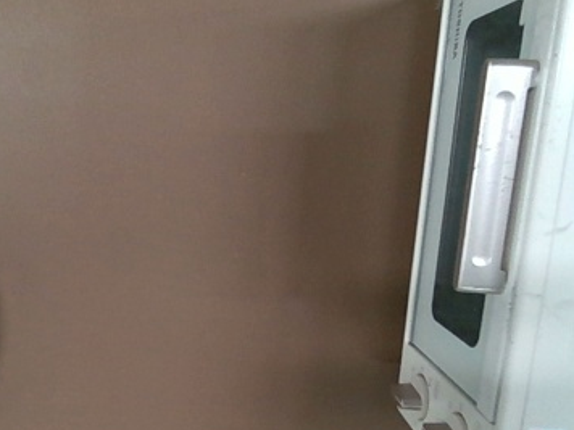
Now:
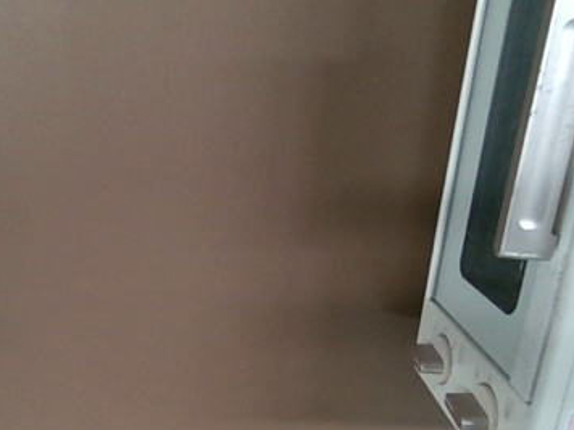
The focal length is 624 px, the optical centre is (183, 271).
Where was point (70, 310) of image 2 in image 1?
[76, 357]
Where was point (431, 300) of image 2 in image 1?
[409, 344]
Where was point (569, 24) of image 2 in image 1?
[499, 96]
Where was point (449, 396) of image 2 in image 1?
[426, 426]
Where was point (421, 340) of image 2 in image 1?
[402, 380]
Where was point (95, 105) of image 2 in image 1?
[104, 170]
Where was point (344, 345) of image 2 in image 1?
[332, 390]
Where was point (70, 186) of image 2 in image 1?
[79, 242]
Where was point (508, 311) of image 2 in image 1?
[472, 344]
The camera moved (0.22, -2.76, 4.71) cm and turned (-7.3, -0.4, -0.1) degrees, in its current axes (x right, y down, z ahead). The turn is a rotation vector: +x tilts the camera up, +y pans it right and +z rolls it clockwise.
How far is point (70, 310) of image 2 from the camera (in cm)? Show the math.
Same point in image 1: (76, 357)
Lens distortion: small
Without the rotation = (76, 357) rotated by (7.3, 0.4, 0.1) degrees = (81, 277)
Shift in y = 277 - 310 = -33 px
Pixels from centre = 277 - 271 = 6 px
Depth = (focal length * move down - pixels from centre * move ahead) / shift = (624 * (-2.76) - 6 * 4.71) / (-33) = (-1722.24 - 28.26) / (-33) = -1750.5 / (-33) = 53.0 cm
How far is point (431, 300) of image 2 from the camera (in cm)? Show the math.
Same point in image 1: (409, 344)
Lens distortion: small
Without the rotation = (409, 344) rotated by (7.3, 0.4, 0.1) degrees = (412, 265)
Shift in y = 265 - 300 = -35 px
Pixels from centre = 265 - 271 = -6 px
Depth = (focal length * move down - pixels from centre * move ahead) / shift = (624 * (-2.76) - (-6) * 4.71) / (-35) = (-1722.24 - (-28.26)) / (-35) = -1693.98 / (-35) = 48.4 cm
